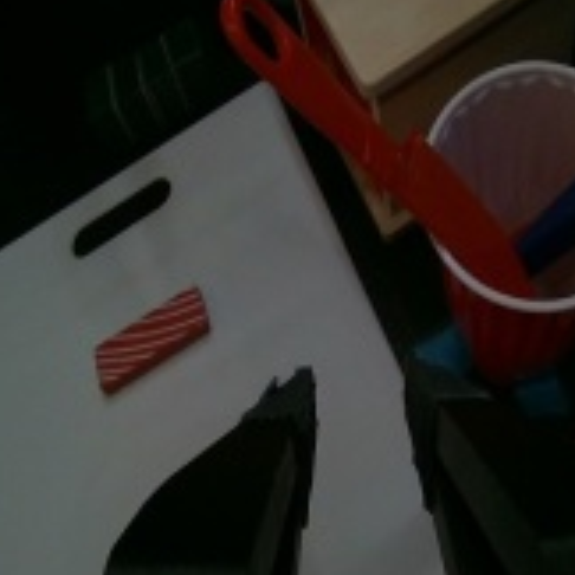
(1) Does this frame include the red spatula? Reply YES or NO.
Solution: YES
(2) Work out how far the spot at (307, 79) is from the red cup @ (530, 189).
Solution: Approximately 0.162 m
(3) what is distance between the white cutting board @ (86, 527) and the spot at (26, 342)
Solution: Approximately 0.126 m
